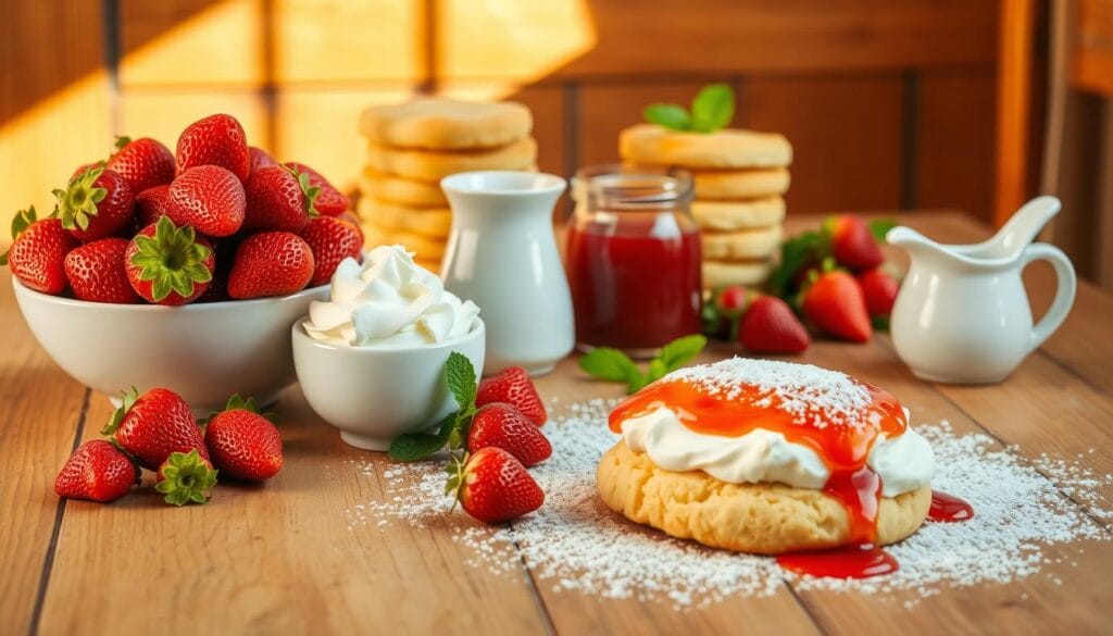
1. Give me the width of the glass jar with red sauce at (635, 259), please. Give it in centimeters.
about 6.3 centimeters
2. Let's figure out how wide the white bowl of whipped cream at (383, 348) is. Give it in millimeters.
about 77 millimeters
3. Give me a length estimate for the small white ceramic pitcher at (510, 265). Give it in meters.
about 0.097 meters
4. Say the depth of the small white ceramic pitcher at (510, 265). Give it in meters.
about 1.008 meters
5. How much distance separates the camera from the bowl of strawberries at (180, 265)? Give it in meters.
about 0.884 meters
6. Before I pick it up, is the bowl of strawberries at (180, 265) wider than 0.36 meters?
no
